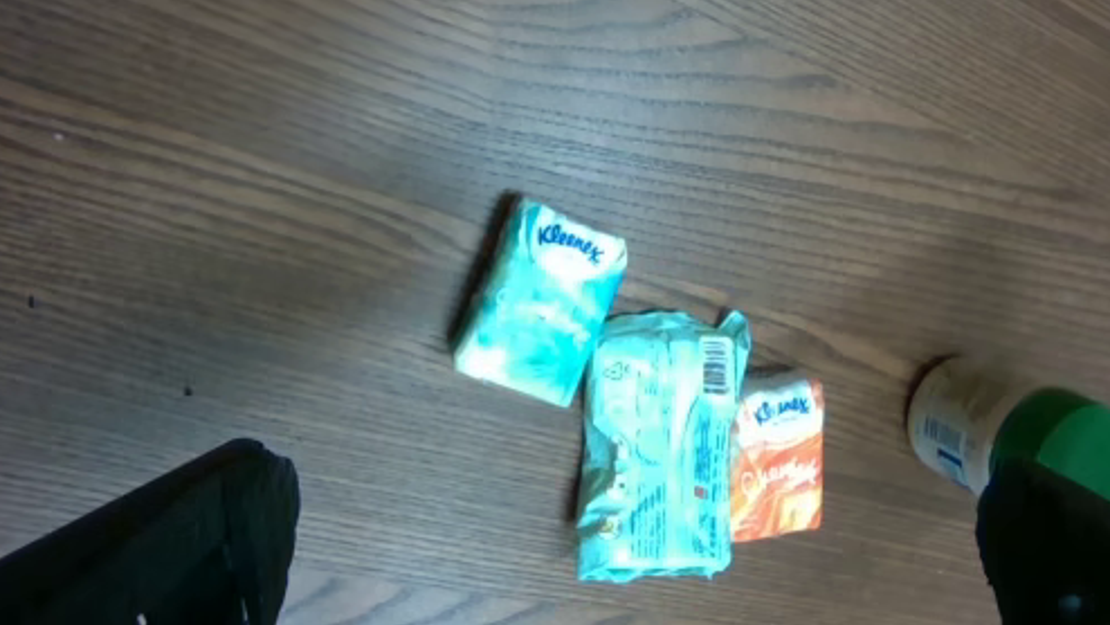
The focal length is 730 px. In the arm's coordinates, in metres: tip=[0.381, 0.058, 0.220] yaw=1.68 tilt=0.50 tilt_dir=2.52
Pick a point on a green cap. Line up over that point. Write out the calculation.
Green cap: at (1063, 430)
Spot straight below the gripper: (442, 255)
Error right in the image ≈ 0.260 m
Error up in the image ≈ -0.077 m
Image right, in the arm's axes = (cos(yaw), sin(yaw)) = (cos(1.68), sin(1.68)) = (-0.109, 0.994)
Image up, in the arm's axes = (-sin(yaw), cos(yaw)) = (-0.994, -0.109)
Move = error right * image right + error up * image up = 0.260 * (-0.109, 0.994) + (-0.077) * (-0.994, -0.109) = (0.048, 0.267) m
New position = tip + move = (0.381, 0.058) + (0.048, 0.267) = (0.429, 0.325) m
Length of the move = sqrt(0.048^2 + 0.267^2) = 0.271 m
Lined up before moving (within 0.02 m)? 0.271 >= 0.02, so no
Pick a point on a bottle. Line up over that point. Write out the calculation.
Bottle: at (989, 417)
Spot straight below the gripper: (442, 255)
Error right in the image ≈ 0.252 m
Error up in the image ≈ -0.081 m
Image right, in the arm's axes = (cos(yaw), sin(yaw)) = (cos(1.68), sin(1.68)) = (-0.109, 0.994)
Image up, in the arm's axes = (-sin(yaw), cos(yaw)) = (-0.994, -0.109)
Move = error right * image right + error up * image up = 0.252 * (-0.109, 0.994) + (-0.081) * (-0.994, -0.109) = (0.053, 0.259) m
New position = tip + move = (0.381, 0.058) + (0.053, 0.259) = (0.434, 0.317) m
Length of the move = sqrt(0.053^2 + 0.259^2) = 0.264 m
Lined up before moving (within 0.02 m)? 0.264 >= 0.02, so no
